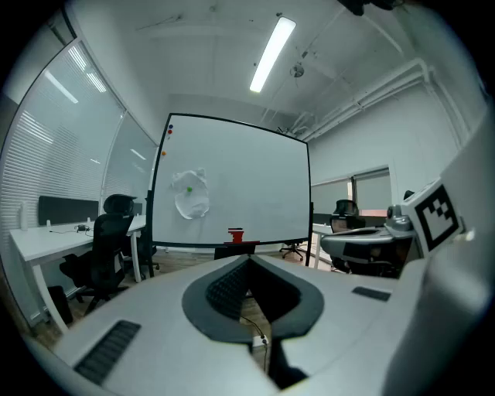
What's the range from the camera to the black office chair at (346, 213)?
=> Around 117.0 centimeters.
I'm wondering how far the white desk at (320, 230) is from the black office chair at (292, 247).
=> 105.3 centimeters
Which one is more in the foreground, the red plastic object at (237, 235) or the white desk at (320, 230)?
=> The red plastic object is closer to the camera.
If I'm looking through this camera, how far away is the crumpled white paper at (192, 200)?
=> The depth is 67.4 centimeters.
